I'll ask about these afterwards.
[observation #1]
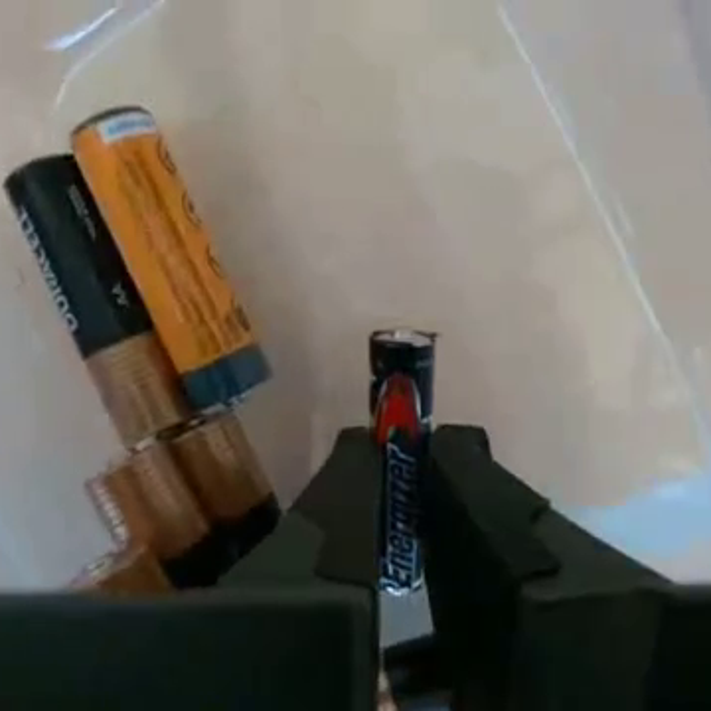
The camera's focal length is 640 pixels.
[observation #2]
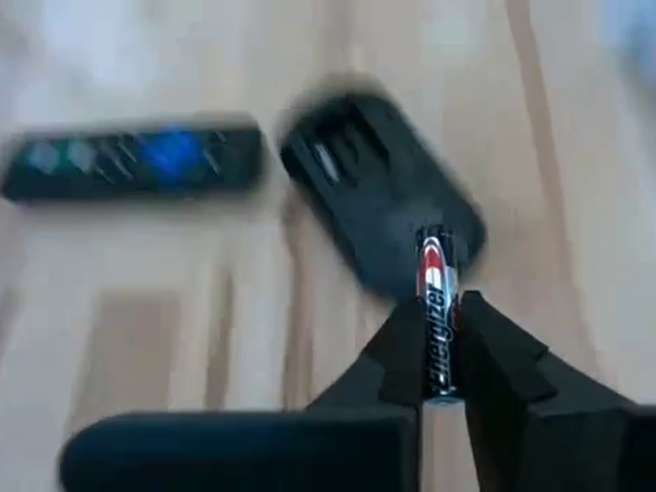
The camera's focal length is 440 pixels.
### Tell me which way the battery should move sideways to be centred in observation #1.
right

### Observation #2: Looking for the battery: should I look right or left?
right

